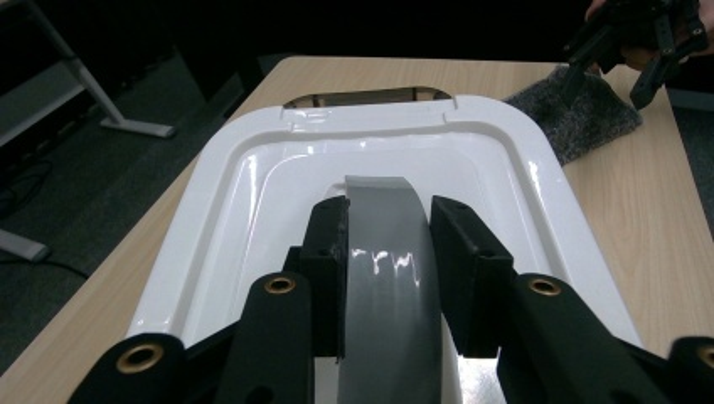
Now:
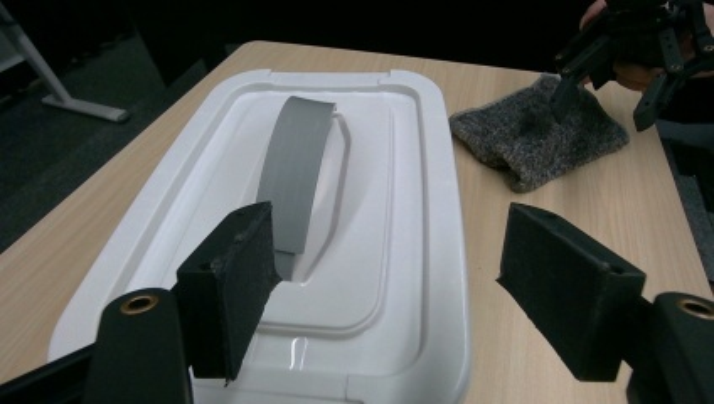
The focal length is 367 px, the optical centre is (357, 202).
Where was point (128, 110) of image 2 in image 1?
[174, 126]
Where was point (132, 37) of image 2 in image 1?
[172, 58]
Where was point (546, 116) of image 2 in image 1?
[560, 106]
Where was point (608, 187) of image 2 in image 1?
[621, 166]
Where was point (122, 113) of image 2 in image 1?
[169, 129]
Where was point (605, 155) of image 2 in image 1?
[619, 137]
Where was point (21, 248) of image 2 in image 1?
[124, 247]
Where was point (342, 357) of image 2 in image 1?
hidden
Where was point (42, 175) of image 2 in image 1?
[107, 191]
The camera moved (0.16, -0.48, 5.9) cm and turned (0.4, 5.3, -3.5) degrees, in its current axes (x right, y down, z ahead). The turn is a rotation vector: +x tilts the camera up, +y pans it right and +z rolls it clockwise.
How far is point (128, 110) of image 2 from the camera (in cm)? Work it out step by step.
In image 1: (174, 126)
Lens distortion: small
Without the rotation = (174, 126) rotated by (-0.4, -5.3, 3.5) degrees = (135, 112)
Parallax in x = 135 - 128 = 7 px, too small to triangulate
Depth by eye ≈ 172.1 cm
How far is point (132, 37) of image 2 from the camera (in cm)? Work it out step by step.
In image 1: (172, 58)
Lens distortion: small
Without the rotation = (172, 58) rotated by (-0.4, -5.3, 3.5) degrees = (138, 41)
Parallax in x = 138 - 132 = 6 px, too small to triangulate
Depth by eye ≈ 227.8 cm
